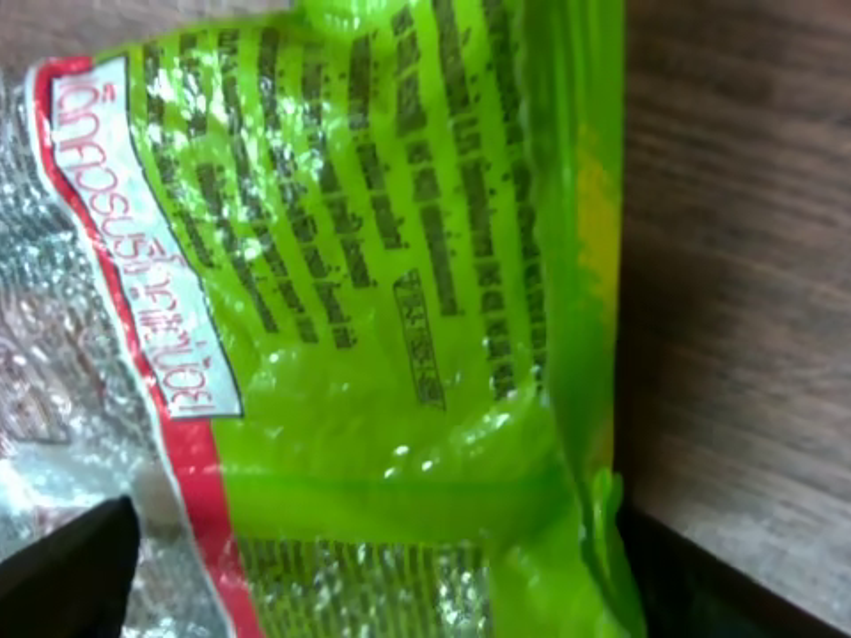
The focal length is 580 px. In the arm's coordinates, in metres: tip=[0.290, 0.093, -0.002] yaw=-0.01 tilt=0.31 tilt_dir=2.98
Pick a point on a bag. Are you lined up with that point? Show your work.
Bag: pixel (341, 266)
Where the gripper would land: (369, 528)
Gap right in the image ≈ -0.003 m
Gap up in the image ≈ 0.046 m
Image right, in the arm's axes = (cos(yaw), sin(yaw)) = (cos(-0.01), sin(-0.01)) = (1.000, -0.010)
Image up, in the arm's axes = (-sin(yaw), cos(yaw)) = (0.010, 1.000)
Move = gap right · image right + gap up · image up = -0.003 · (1.000, -0.010) + 0.046 · (0.010, 1.000) = (-0.003, 0.046) m
New position = tip + move = (0.290, 0.093) + (-0.003, 0.046) = (0.287, 0.139) m
Distance to move = √((-0.003)² + 0.046²) = 0.046 m
Lined up (within 0.02 m)? 0.046 ≥ 0.02, so no
